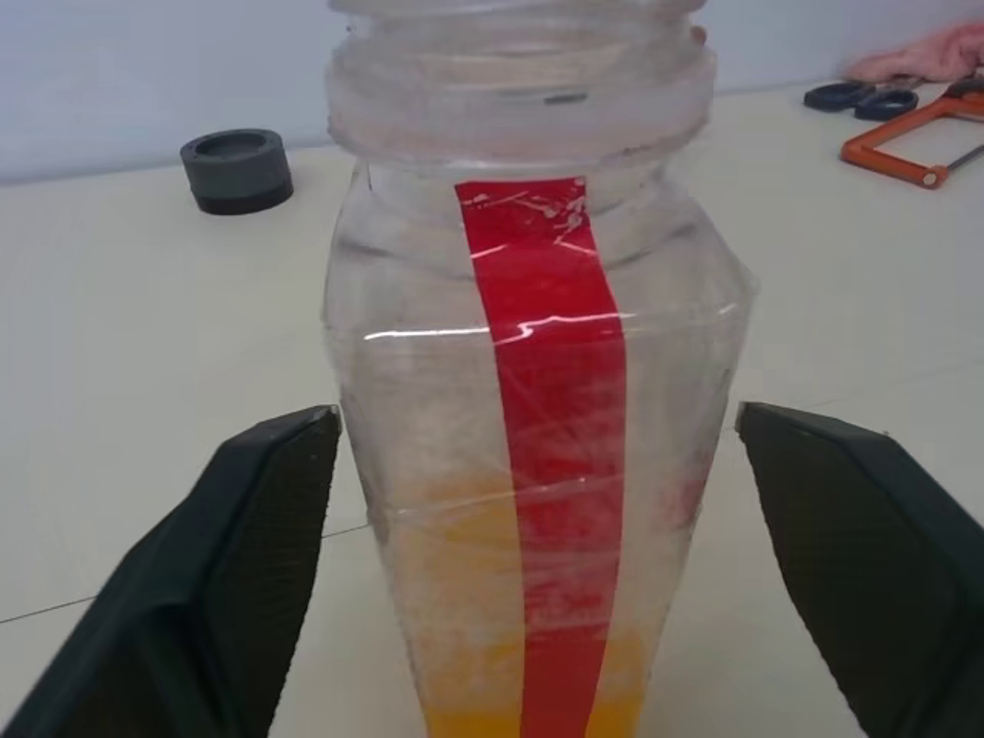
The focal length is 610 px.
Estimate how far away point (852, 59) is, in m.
0.62
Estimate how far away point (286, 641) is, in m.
0.07
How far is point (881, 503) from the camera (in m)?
0.07
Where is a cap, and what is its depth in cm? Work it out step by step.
Position in the image: (237, 168)
Opposite edges: (191, 183), (286, 159)
Span in the image = √((286 − 191)² + (183 − 159)²) = 98 px
Real span ≈ 6.3 cm
Depth = focal length × real span ÷ span in the image = 610 × 6.3 ÷ 98 = 39.2 cm
